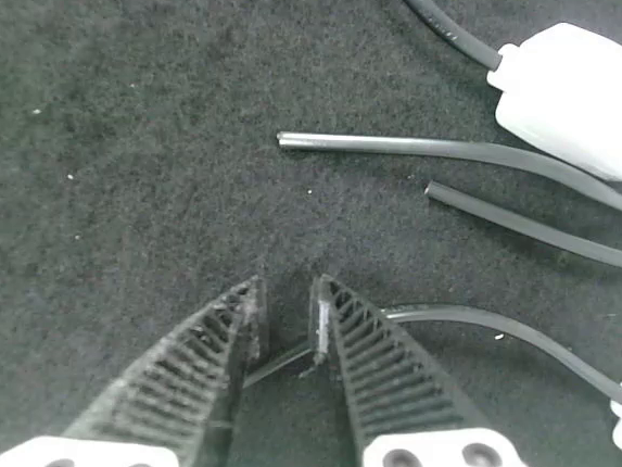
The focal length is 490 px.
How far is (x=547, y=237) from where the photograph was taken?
16.0 cm

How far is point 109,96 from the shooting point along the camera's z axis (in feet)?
0.48

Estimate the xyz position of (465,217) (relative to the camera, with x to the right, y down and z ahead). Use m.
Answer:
(0.051, -0.005, 0.164)

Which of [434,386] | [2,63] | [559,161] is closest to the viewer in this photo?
[434,386]

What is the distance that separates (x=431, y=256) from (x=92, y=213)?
107 millimetres

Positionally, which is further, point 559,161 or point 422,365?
point 559,161

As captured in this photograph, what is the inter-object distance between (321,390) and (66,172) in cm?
10.3

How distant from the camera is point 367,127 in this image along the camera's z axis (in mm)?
158

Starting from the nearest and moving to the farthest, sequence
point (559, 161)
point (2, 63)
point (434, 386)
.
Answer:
point (434, 386), point (2, 63), point (559, 161)

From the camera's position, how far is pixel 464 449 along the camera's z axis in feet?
0.26

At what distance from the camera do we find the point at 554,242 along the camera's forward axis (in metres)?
0.16

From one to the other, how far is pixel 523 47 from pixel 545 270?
73 millimetres

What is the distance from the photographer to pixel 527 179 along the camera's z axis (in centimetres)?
16.6

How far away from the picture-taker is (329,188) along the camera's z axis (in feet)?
0.52

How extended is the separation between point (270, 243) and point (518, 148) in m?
0.09

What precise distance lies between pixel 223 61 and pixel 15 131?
0.210 feet

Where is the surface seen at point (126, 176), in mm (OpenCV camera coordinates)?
(-55, -17, 148)

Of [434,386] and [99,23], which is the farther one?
[99,23]

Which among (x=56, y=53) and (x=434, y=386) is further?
(x=56, y=53)

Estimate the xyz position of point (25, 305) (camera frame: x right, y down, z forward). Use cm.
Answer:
(-8.4, 2.1, 14.4)

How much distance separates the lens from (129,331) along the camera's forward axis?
0.490 ft

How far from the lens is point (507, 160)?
156 mm

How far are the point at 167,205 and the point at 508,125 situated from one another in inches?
4.48
